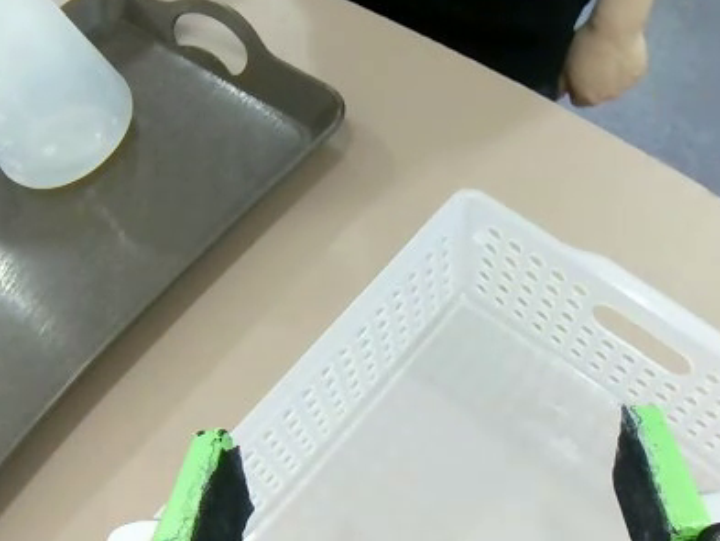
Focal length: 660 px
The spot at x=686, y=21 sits 166.6 cm from the camera.
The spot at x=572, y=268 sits 28.6 cm from the camera.
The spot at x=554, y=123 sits 41.8 cm from the camera.
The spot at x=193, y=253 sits 35.9 cm from the camera.
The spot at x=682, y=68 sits 156.4 cm from the camera.
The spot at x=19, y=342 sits 36.3 cm from the camera.
